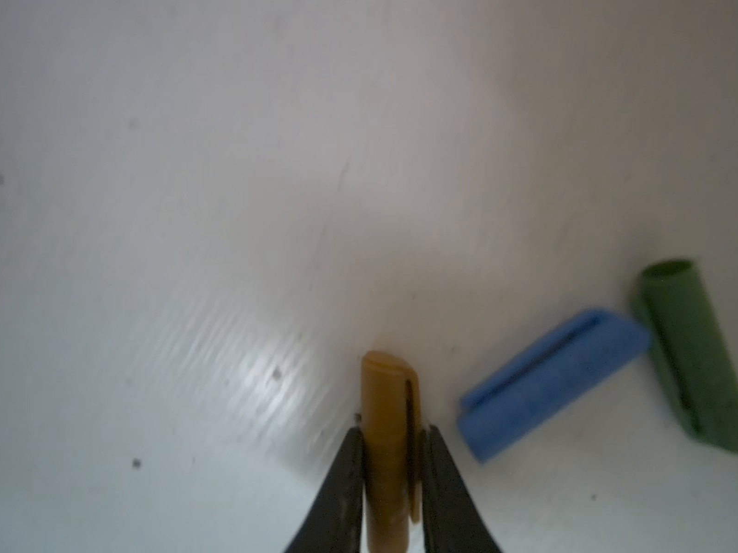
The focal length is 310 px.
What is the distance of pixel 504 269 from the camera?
0.09 meters

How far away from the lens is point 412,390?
0.09 meters

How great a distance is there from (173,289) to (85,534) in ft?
0.26

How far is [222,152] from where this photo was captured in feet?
0.28

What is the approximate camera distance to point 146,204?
0.292 feet

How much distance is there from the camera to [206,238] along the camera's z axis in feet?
0.29

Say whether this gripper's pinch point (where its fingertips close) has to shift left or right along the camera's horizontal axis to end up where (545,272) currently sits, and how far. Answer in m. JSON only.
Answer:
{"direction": "right", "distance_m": 0.047}

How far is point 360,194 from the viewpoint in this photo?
8.7 cm

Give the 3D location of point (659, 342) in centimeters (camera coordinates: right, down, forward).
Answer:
(8.5, 1.8, 8.4)

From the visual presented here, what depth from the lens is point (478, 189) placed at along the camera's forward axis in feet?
0.28

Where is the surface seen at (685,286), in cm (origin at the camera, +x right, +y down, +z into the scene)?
(8.5, 0.3, 7.7)

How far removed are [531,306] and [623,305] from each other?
1.11 inches

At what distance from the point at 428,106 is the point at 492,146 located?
0.02 meters

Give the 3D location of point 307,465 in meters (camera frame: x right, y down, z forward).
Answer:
(-0.019, 0.056, 0.101)

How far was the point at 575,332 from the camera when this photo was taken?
0.282 feet

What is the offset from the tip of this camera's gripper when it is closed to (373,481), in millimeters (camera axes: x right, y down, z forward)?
(-5, 4, -10)

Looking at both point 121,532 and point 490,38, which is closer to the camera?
point 490,38

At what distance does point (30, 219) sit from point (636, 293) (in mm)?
173

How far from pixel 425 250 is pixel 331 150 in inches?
1.46

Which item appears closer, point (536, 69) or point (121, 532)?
point (536, 69)

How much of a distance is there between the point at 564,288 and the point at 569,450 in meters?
0.05

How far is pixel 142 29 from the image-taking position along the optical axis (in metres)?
0.08

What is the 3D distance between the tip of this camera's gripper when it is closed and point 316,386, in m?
0.03

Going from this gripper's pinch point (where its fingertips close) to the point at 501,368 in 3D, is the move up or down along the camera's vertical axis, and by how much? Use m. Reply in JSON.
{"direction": "up", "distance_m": 0.022}
